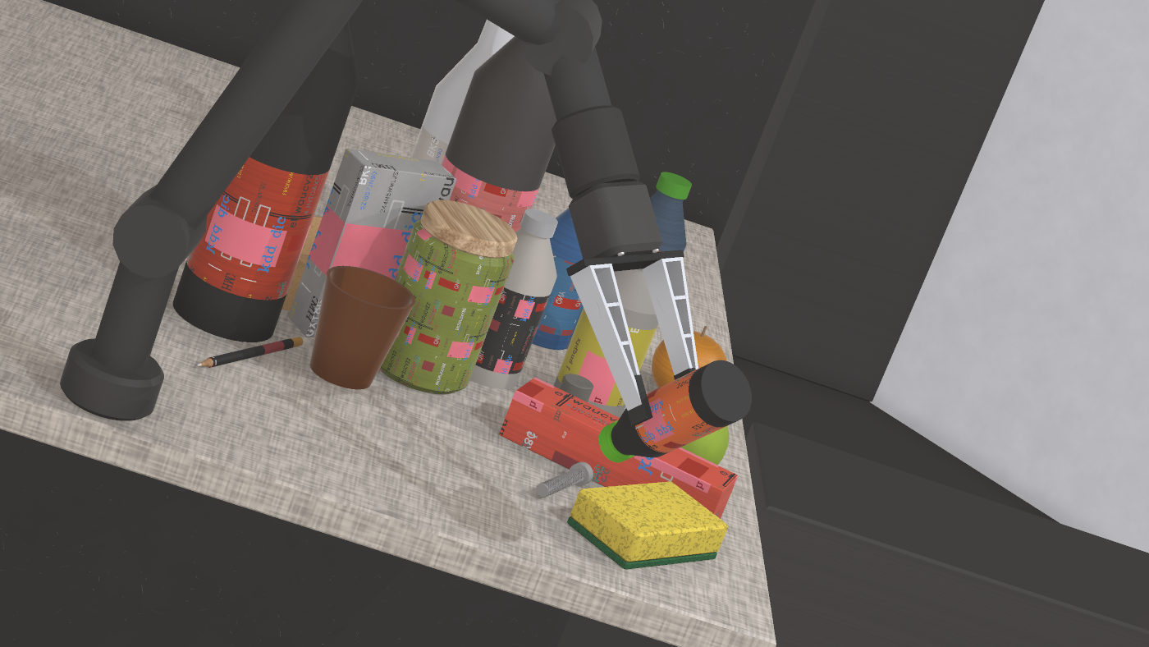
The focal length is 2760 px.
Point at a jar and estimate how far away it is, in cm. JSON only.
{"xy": [449, 295], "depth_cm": 228.6}
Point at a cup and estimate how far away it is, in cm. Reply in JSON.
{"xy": [357, 325], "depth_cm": 224.4}
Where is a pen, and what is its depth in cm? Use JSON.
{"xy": [252, 352], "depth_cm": 225.6}
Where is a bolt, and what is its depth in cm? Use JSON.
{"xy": [566, 479], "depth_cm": 222.5}
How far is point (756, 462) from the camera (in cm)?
401.2
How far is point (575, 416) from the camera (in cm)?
227.4
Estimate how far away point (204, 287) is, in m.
2.269
